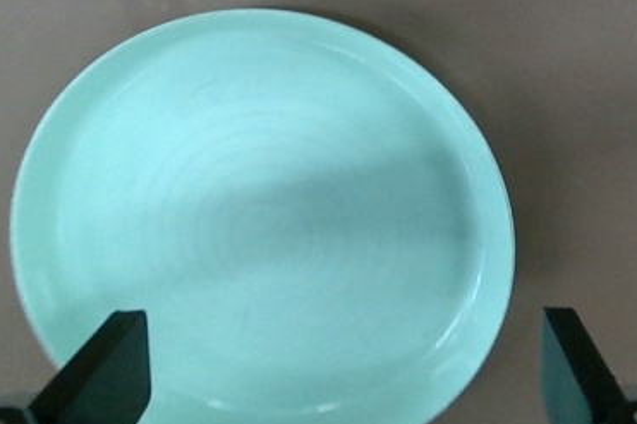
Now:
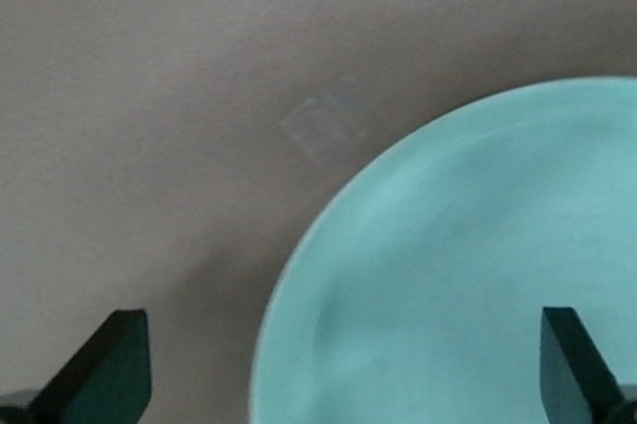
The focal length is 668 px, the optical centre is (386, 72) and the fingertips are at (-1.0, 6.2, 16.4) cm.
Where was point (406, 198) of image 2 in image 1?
[182, 63]
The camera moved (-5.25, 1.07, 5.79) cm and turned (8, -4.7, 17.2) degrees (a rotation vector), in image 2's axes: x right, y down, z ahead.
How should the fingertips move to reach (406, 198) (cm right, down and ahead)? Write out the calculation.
Same point in image 1: (182, 63)
Lens distortion: small
Corrected for the turn = (182, 63) rotated by (-8, 4.7, -17.2) degrees = (258, 207)
Shift in x = 258 − 406 = -148 px
Pixels from centre = 258 − 386 = -128 px
Depth = (focal length × move right − pixels from centre × move ahead) ÷ shift = (668 × (-5.25) − (-128) × 5.79) ÷ (-148) = (-3507 − (-741.12)) ÷ (-148) = -2765.88 ÷ (-148) = 18.7 cm
Right of the camera = (x − centre x) × depth ÷ focal length = (406 − 386) × 18.7 ÷ 668 = 0.6 cm
Down from the camera = (y − centre y) × depth ÷ focal length = (198 − 72) × 18.7 ÷ 668 = 3.5 cm
Offset = (right, down, depth) − fingertips = (0.6, 3.5, 18.7) − (-1.0, 6.2, 16.4) = (1.6, -2.7, 2.3) cm
Is that point where the fingertips would close? no
